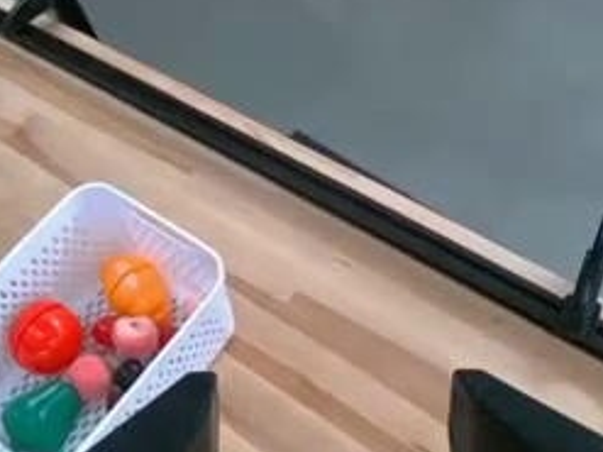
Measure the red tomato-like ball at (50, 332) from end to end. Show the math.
Actual span ≈ 5.1 cm
Edges: (19, 364), (69, 313)
Span in the image = sqrt((69 - 19)^2 + (364 - 313)^2) = 71 px
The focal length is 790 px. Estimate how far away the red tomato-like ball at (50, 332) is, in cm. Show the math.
Distance from the camera = focal length * actual span / span in the image = 790 * 5.1 / 71 = 56.7 cm
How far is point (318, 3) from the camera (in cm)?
200.8
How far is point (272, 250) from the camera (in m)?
0.634
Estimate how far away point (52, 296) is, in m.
0.613
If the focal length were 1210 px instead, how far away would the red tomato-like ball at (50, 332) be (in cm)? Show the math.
Distance from the camera = focal length * actual span / span in the image = 1210 * 5.1 / 71 = 86.9 cm
